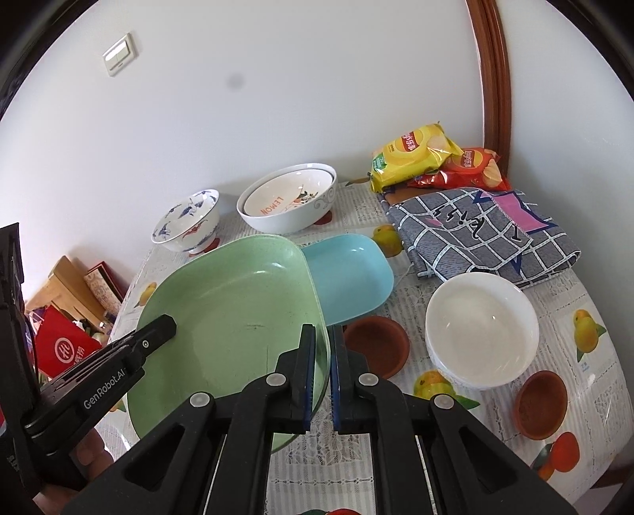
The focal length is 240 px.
For this image, determine the depth of the spot at pixel (x=418, y=174). -> Looking through the camera, the spot at pixel (x=418, y=174) is about 39.1 centimetres away.
distance camera the spot at pixel (x=429, y=150) -> The spot at pixel (x=429, y=150) lies at roughly 35.7 centimetres from the camera.
Depth-wise, the spot at pixel (x=451, y=261) or the spot at pixel (x=300, y=360): which comes first? -> Depth-wise, of the spot at pixel (x=451, y=261) and the spot at pixel (x=300, y=360), the nearer is the spot at pixel (x=300, y=360).
Distance of the spot at pixel (x=190, y=386) relative to the spot at pixel (x=300, y=360)? -> The spot at pixel (x=300, y=360) and the spot at pixel (x=190, y=386) are 10.7 centimetres apart.
How much distance separates the camera from the spot at pixel (x=190, y=386)? -> From the lens, the spot at pixel (x=190, y=386) is about 13.8 centimetres away.
